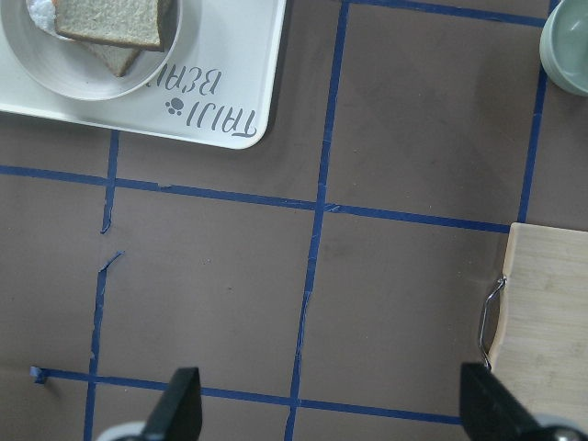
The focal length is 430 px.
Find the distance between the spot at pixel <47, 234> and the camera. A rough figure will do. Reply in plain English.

Around 50 centimetres.

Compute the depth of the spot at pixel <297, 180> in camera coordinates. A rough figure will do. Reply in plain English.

50 centimetres, roughly.

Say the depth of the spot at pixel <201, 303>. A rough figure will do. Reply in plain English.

It's roughly 50 centimetres from the lens.

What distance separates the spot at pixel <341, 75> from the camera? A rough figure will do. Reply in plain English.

49 centimetres or so.

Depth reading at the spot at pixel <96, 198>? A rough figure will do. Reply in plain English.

Approximately 49 centimetres.

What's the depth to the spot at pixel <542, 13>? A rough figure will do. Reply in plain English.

48 centimetres.

